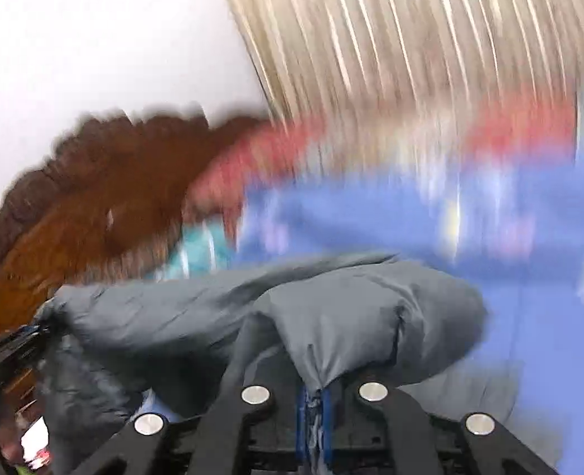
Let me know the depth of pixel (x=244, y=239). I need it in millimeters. 953 mm.
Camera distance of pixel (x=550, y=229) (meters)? 0.483 m.
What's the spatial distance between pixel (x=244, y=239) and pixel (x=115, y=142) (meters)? 0.581 m.
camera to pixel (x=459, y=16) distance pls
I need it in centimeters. 95.2 cm.
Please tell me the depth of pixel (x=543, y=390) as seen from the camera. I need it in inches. 12.2 in.
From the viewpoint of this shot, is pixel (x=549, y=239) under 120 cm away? Yes.
